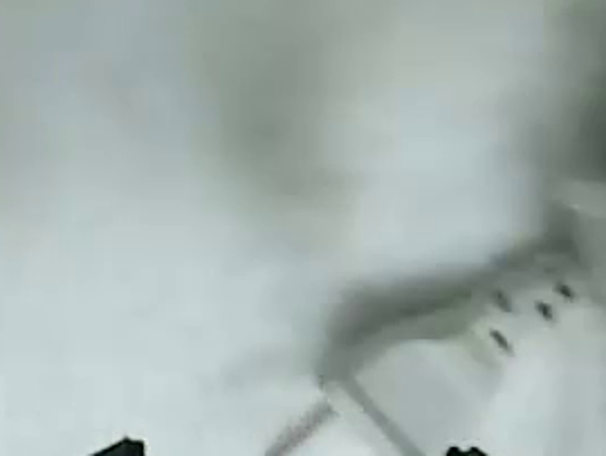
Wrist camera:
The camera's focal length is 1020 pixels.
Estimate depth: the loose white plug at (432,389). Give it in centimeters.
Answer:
About 16.3 centimeters from the camera.
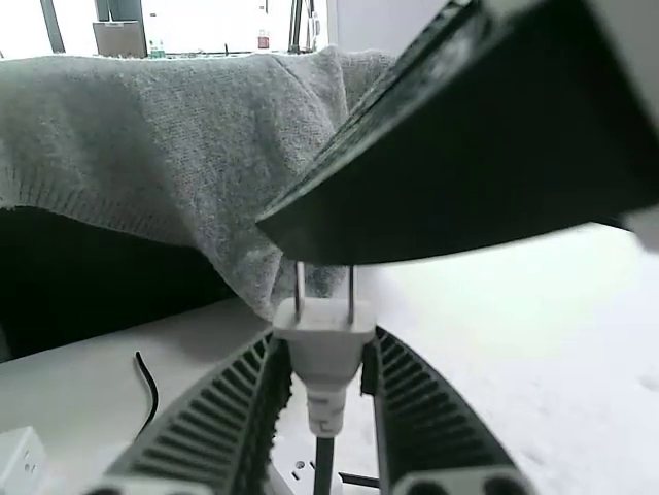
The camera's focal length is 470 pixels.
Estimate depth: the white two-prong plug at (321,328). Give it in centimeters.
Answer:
About 11.9 centimeters from the camera.
